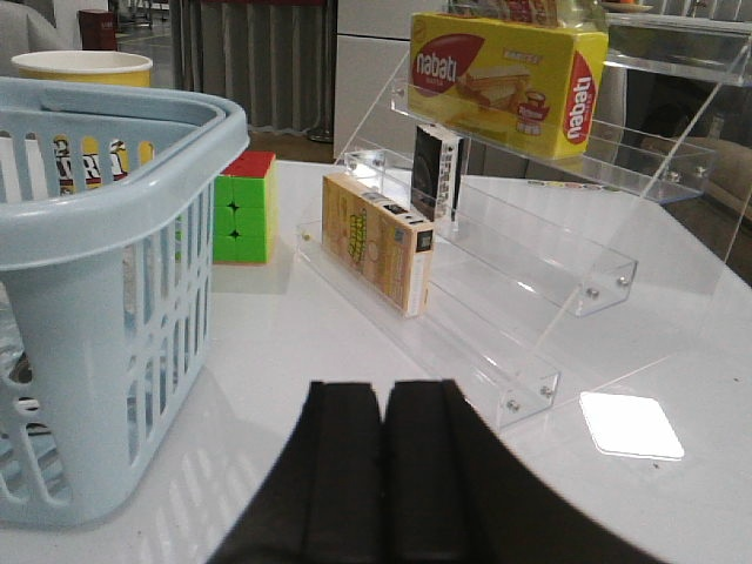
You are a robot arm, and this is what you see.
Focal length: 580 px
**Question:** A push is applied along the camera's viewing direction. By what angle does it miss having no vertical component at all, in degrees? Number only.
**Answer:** 28

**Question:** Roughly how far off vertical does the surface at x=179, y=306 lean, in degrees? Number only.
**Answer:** 7

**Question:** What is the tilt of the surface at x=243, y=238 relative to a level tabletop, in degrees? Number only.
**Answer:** 88

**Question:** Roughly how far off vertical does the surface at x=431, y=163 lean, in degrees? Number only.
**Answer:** 2

